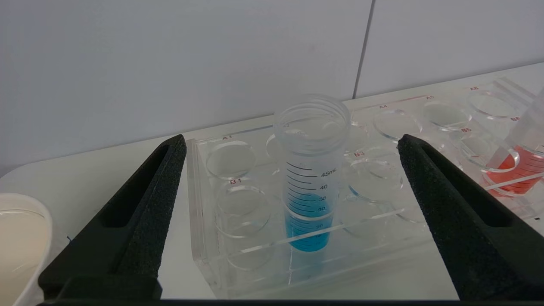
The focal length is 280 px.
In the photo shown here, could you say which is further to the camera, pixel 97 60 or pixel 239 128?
pixel 239 128

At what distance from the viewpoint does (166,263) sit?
0.701 ft

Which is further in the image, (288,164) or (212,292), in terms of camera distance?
(212,292)

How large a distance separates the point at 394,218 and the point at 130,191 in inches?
7.95

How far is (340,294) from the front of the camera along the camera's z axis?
0.623 feet

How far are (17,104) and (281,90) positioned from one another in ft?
0.759

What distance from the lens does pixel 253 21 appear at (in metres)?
0.229

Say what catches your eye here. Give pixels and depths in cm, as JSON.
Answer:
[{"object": "blue tube", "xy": [311, 178], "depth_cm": 11.5}]

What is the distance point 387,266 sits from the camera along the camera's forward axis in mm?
201

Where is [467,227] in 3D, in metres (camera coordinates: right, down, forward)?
(0.054, 0.021, 0.077)

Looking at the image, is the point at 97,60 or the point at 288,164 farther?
the point at 97,60

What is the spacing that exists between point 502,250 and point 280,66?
232 mm

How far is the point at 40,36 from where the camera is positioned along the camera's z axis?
0.648 feet

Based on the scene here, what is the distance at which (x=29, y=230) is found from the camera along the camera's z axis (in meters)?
0.143

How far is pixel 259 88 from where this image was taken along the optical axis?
0.915ft

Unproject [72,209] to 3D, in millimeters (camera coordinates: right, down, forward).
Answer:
(-174, 50, 240)

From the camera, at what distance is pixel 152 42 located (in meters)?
0.220

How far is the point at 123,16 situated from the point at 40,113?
0.392 ft
